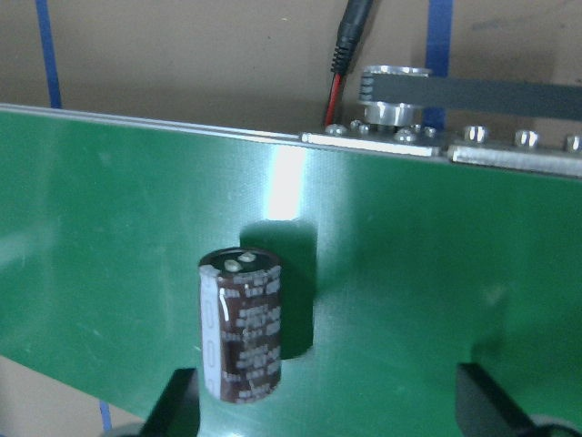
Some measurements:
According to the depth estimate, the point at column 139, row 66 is 24.9 centimeters from the camera.
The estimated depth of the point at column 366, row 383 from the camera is 16.4 centimeters.
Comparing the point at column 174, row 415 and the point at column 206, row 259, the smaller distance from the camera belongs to the point at column 174, row 415.
